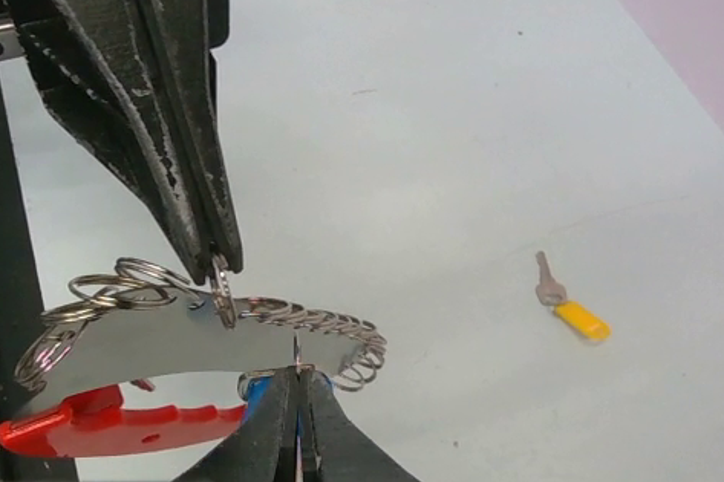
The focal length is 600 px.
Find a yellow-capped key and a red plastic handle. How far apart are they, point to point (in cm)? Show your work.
Yellow-capped key: pixel (570, 311), depth ≈ 47.9 cm
Red plastic handle: pixel (91, 424), depth ≈ 18.3 cm
Gap in the image plane ≈ 28.1 cm
Depth gap = 47.9 − 18.3 = 29.6 cm
Total distance = √(gap in the image plane² + depth gap²) = √(28.1² + 29.6²) = 40.8 cm
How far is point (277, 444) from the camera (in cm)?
9.5
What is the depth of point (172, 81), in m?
0.133
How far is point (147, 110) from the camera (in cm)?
13.2
